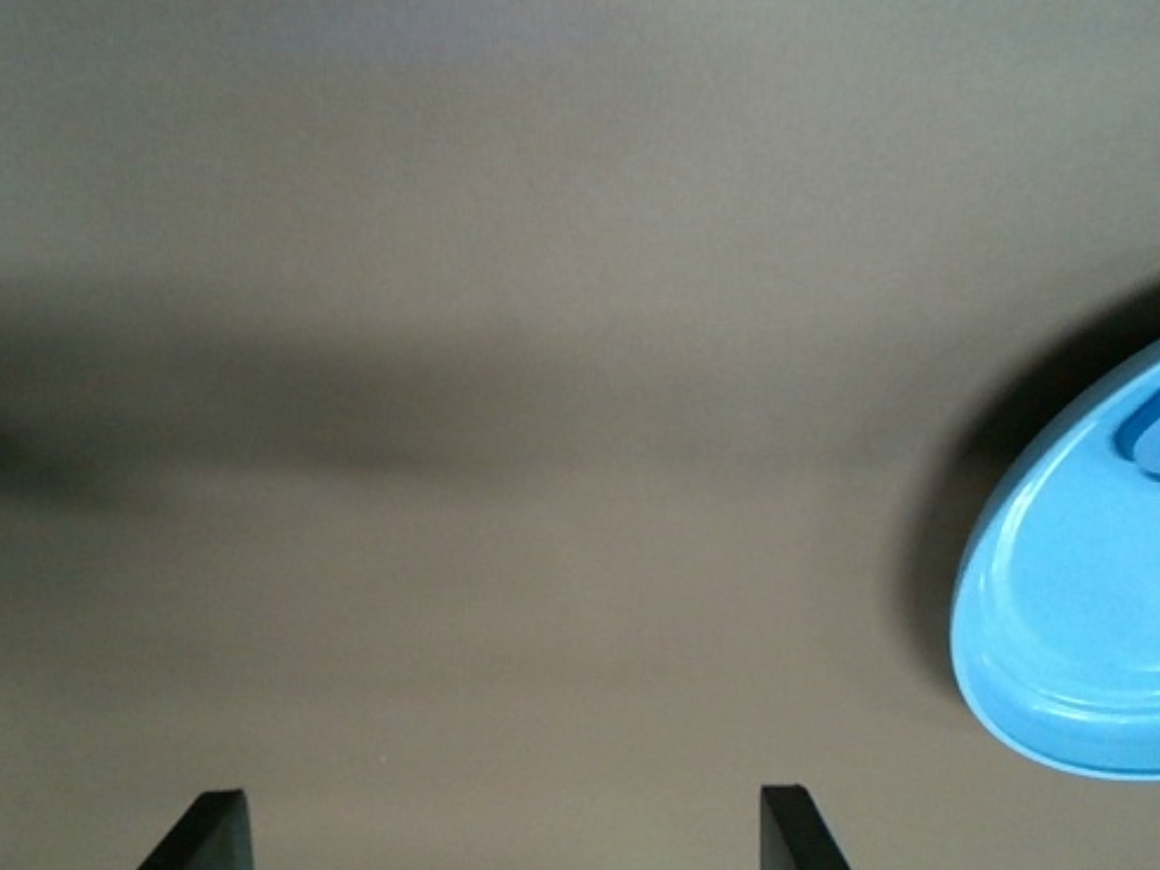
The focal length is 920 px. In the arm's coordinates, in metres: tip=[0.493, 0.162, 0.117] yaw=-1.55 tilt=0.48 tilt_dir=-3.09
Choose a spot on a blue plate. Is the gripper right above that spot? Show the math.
Blue plate: pixel (1137, 608)
Spot straight below the gripper: (515, 444)
Offset right in the picture ≈ 0.208 m
Offset up in the picture ≈ -0.070 m
Picture right, in the arm's axes = (cos(yaw), sin(yaw)) = (cos(-1.55), sin(-1.55)) = (0.021, -1.000)
Picture up, in the arm's axes = (-sin(yaw), cos(yaw)) = (1.000, 0.021)
Move = offset right × picture right + offset up × picture up = 0.208 × (0.021, -1.000) + (-0.070) × (1.000, 0.021) = (-0.066, -0.209) m
Target = tip + move = (0.493, 0.162) + (-0.066, -0.209) = (0.427, -0.047) m
Length of the move = √((-0.066)² + (-0.209)²) = 0.219 m
Lined up (within 0.02 m)? 0.219 ≥ 0.02, so no
